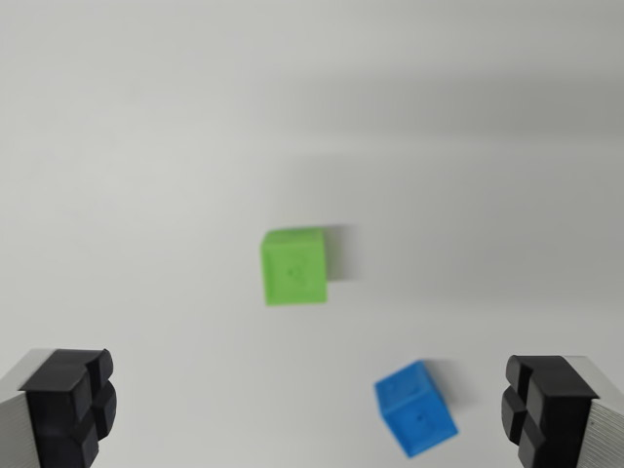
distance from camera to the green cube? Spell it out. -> four hundred twenty-one millimetres
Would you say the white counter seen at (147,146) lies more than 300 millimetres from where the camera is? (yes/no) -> yes
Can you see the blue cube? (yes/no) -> yes
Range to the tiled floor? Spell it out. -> tiled floor not visible
